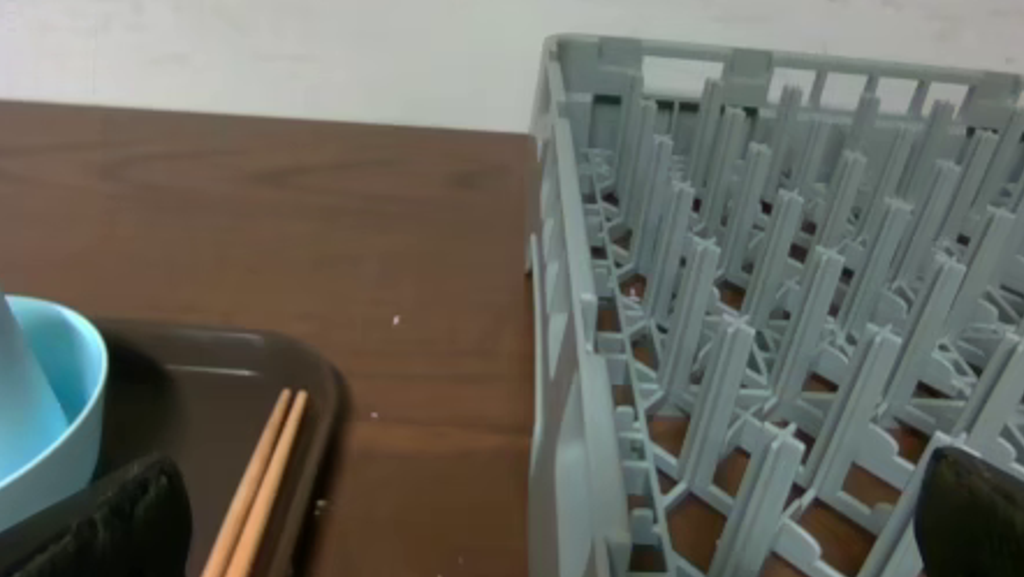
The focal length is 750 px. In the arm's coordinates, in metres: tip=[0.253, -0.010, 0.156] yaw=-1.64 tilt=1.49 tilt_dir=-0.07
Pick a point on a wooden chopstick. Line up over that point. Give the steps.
Wooden chopstick: at (214, 568)
Going straight down, the gripper lands: below the image
Offset right in the image ≈ -0.099 m
Offset up in the image ≈ 0.099 m
Image right, in the arm's axes = (cos(yaw), sin(yaw)) = (cos(-1.64), sin(-1.64)) = (-0.069, -0.998)
Image up, in the arm's axes = (-sin(yaw), cos(yaw)) = (0.998, -0.069)
Move = offset right × image right + offset up × image up = -0.099 × (-0.069, -0.998) + 0.099 × (0.998, -0.069) = (0.106, 0.092) m
Goal = tip + move = (0.253, -0.010) + (0.106, 0.092) = (0.359, 0.082) m
Distance to move = √(0.106² + 0.092²) = 0.140 m
Lined up before the move (within 0.02 m)? 0.140 ≥ 0.02, so no
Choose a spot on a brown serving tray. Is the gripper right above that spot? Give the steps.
Brown serving tray: at (200, 376)
Going straight down, the gripper lands: below the image
Offset right in the image ≈ -0.144 m
Offset up in the image ≈ 0.202 m
Image right, in the arm's axes = (cos(yaw), sin(yaw)) = (cos(-1.64), sin(-1.64)) = (-0.069, -0.998)
Image up, in the arm's axes = (-sin(yaw), cos(yaw)) = (0.998, -0.069)
Move = offset right × image right + offset up × image up = -0.144 × (-0.069, -0.998) + 0.202 × (0.998, -0.069) = (0.212, 0.130) m
Goal = tip + move = (0.253, -0.010) + (0.212, 0.130) = (0.465, 0.120) m
Distance to move = √(0.212² + 0.130²) = 0.249 m
Lined up (within 0.02 m)? 0.249 ≥ 0.02, so no
